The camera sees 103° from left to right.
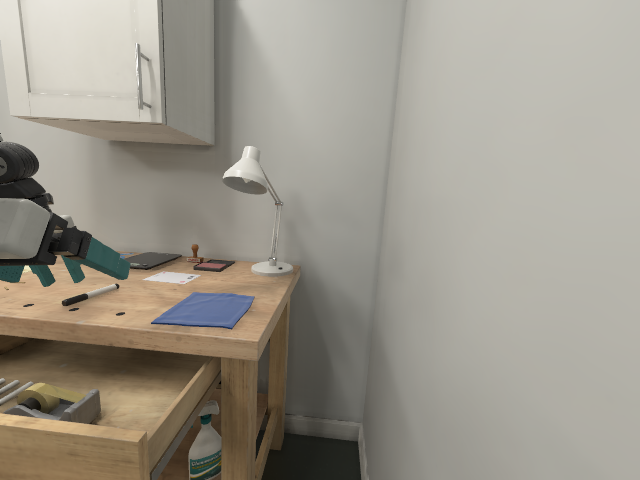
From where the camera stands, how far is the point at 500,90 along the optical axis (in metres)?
0.34

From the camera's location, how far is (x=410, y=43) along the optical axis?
0.85 m

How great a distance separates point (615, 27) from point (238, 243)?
114.7cm

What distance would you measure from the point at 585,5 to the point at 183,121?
38.25 inches

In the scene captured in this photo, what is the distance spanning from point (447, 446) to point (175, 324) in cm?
57.8

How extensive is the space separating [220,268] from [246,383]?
0.48 metres

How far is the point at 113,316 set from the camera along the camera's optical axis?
601 mm

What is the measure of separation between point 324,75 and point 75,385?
123.8 cm

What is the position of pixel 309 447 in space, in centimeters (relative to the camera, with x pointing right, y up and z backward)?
(-5.1, -100.0, -121.8)

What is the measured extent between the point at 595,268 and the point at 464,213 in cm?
22.0

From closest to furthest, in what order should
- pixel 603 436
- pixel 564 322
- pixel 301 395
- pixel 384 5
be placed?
pixel 603 436 → pixel 564 322 → pixel 384 5 → pixel 301 395

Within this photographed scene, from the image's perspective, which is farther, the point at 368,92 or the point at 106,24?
the point at 368,92

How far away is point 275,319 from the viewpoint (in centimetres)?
69.0

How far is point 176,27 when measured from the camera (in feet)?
2.61

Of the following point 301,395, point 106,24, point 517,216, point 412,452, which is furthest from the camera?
point 301,395

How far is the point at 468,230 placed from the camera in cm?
39.1

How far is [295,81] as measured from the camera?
1028 millimetres

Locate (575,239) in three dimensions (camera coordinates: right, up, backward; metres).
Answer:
(0.218, 0.000, -0.216)

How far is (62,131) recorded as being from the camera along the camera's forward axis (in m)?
1.13

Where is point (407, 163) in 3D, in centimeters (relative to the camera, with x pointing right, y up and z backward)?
(26.8, 23.4, -77.4)

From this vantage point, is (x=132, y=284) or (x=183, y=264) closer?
(x=132, y=284)

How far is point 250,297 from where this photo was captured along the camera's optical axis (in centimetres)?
74.8

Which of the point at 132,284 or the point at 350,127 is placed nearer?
the point at 132,284
